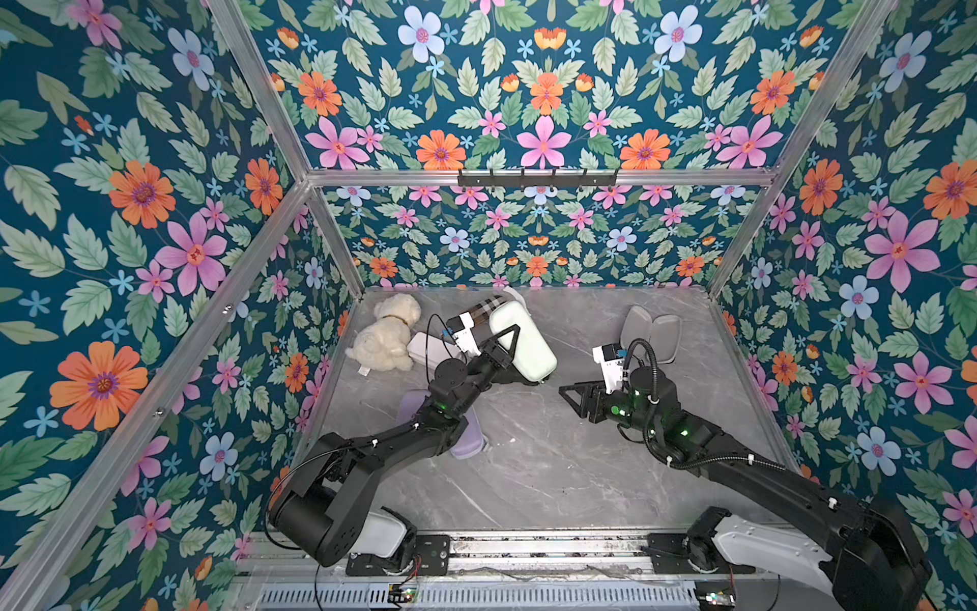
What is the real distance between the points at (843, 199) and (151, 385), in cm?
130.3
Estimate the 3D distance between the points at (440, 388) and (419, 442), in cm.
9.1
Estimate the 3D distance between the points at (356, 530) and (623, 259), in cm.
101.2
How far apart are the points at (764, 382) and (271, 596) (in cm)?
125.3
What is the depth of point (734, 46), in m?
0.745
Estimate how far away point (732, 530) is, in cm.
62.1
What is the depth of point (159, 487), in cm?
59.6
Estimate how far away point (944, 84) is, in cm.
59.5
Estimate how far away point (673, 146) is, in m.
0.907
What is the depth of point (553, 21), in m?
0.712
